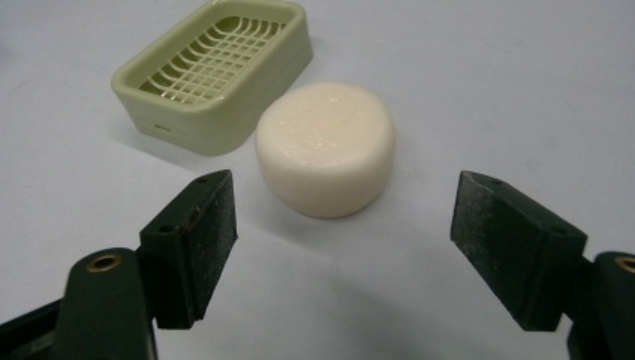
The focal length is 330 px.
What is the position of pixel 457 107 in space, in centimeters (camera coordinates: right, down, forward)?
(8.5, -4.4, 19.5)

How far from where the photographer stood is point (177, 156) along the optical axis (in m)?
0.197

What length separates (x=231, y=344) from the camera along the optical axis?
0.131 meters

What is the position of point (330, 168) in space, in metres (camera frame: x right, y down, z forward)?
(0.005, -0.004, 0.133)

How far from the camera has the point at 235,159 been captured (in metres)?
0.190

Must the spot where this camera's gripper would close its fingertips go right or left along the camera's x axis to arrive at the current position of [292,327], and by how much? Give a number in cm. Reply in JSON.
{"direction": "left", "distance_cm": 1.9}

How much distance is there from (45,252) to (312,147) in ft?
0.489

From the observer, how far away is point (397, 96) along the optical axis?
0.206 metres

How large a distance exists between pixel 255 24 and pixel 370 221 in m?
0.179

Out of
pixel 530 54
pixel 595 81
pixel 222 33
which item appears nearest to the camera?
pixel 595 81

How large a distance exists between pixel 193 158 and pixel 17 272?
10.1 centimetres

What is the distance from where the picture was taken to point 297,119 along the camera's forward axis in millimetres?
149

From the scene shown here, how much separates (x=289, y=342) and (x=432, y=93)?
0.537 ft

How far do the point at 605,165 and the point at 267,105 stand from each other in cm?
18.6

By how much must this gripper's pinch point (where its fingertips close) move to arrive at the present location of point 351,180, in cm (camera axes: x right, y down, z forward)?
(0.5, -0.6, 2.3)

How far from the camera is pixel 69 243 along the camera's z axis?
0.550 ft

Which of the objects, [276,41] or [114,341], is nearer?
[114,341]

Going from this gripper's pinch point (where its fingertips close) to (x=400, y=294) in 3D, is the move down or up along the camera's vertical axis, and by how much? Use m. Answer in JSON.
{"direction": "down", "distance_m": 0.041}

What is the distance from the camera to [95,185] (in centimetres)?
19.0

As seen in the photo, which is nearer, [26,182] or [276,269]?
[276,269]

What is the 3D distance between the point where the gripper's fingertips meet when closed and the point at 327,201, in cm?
3.1

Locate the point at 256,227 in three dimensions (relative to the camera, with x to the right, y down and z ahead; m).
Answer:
(-0.030, 0.024, 0.162)

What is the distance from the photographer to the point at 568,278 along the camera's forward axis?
67 millimetres

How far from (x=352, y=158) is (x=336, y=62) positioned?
0.415 ft

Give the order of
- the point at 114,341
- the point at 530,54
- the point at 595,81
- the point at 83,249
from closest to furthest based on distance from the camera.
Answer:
1. the point at 114,341
2. the point at 83,249
3. the point at 595,81
4. the point at 530,54

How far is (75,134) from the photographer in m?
0.220

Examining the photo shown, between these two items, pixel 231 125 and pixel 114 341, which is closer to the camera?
pixel 114 341
